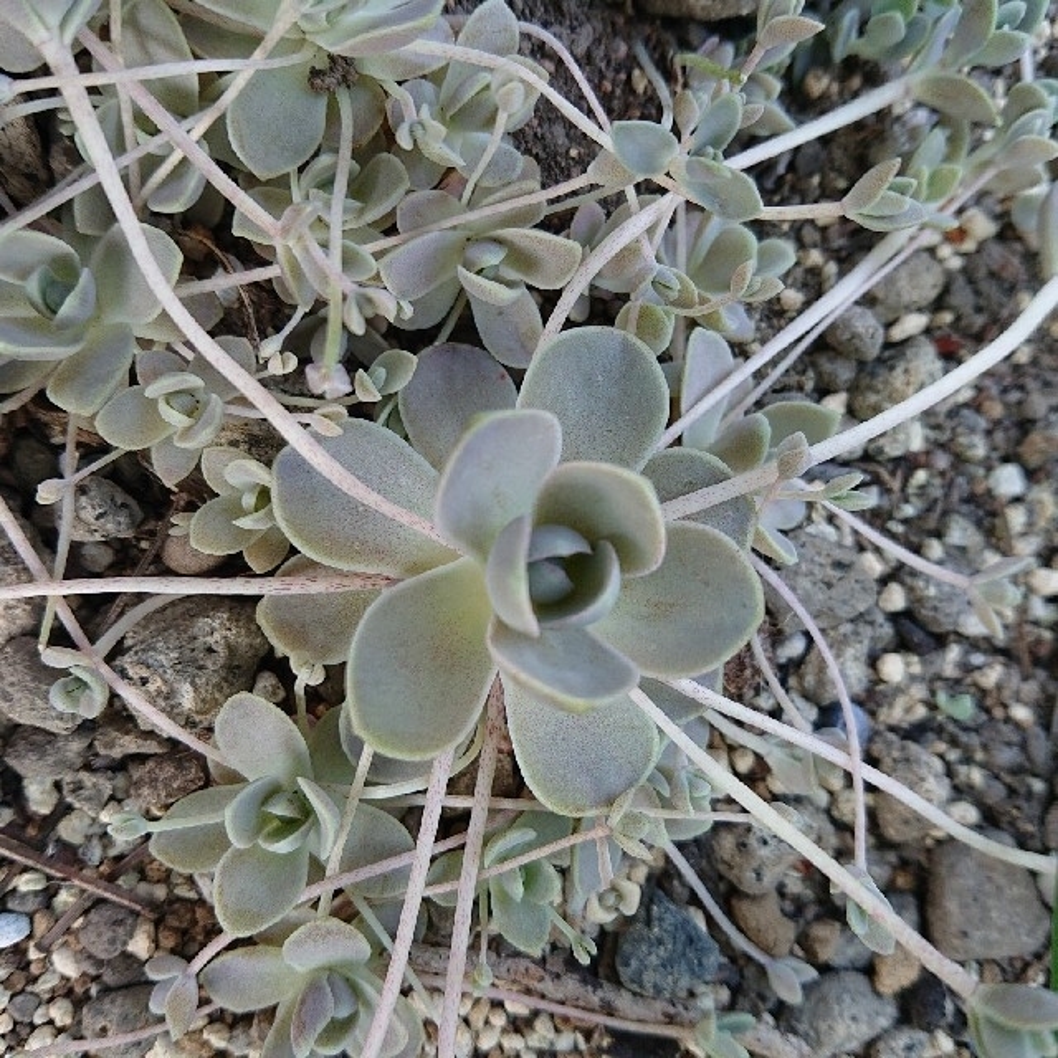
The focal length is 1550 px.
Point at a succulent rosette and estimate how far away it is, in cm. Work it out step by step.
Pixel: (531, 572)
Edges: (531, 787), (574, 331)
Apparent size = sqrt((574 - 531)^2 + (787 - 331)^2) = 458 px
Real size ≈ 6.1 cm
Distance from the camera = focal length * real size / apparent size = 1550 * 6.1 / 458 = 20.6 cm
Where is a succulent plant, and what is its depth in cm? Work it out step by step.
Pixel: (265, 822)
Edges: (219, 918), (305, 739)
Apparent size = sqrt((305 - 219)^2 + (918 - 739)^2) = 199 px
Real size ≈ 2.9 cm
Distance from the camera = focal length * real size / apparent size = 1550 * 2.9 / 199 = 22.6 cm
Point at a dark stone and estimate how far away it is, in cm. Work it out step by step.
Pixel: (665, 951)
Edges: (632, 923), (703, 984)
Apparent size = sqrt((703 - 632)^2 + (984 - 923)^2) = 94 px
Real size ≈ 1.5 cm
Distance from the camera = focal length * real size / apparent size = 1550 * 1.5 / 94 = 24.7 cm
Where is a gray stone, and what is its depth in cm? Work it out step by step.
Pixel: (194, 657)
Edges: (131, 683), (258, 629)
Apparent size = sqrt((258 - 131)^2 + (683 - 629)^2) = 138 px
Real size ≈ 2.1 cm
Distance from the camera = focal length * real size / apparent size = 1550 * 2.1 / 138 = 23.6 cm
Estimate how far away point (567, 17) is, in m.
0.256
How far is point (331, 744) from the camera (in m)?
0.237
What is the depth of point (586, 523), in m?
0.197
